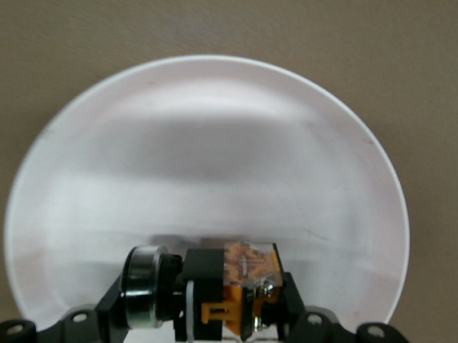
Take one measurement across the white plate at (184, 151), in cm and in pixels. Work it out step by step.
True size ≈ 17.1 cm
Opposite edges: (12, 191), (402, 192)
Size in the image = sqrt((402 - 12)^2 + (192 - 191)^2) = 390 px
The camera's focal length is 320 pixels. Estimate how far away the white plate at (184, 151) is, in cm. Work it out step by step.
Depth = focal length * true size / size in the image = 320 * 17.1 / 390 = 14.0 cm
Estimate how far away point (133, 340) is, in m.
0.163
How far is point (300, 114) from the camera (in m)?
0.142
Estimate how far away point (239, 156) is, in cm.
14.8
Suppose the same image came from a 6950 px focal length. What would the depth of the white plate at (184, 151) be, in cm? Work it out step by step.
Depth = focal length * true size / size in the image = 6950 * 17.1 / 390 = 304.7 cm
